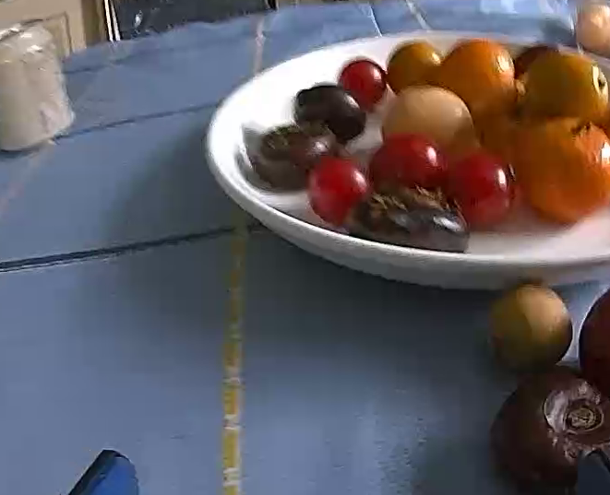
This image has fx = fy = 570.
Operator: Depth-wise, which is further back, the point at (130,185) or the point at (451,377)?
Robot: The point at (130,185).
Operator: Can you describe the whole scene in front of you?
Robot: I see a table with a blue covering marked by dark and yellowish lines. A large white dish holds red, orange, yellowish and dark round fruits, and a few more round items sit on the table beside it. A whitish container stands off to the left.
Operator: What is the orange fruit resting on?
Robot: The orange fruit is on a large white dish.
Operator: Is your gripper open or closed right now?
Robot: My gripper is open, with its two blue-tipped fingers spread wide apart.
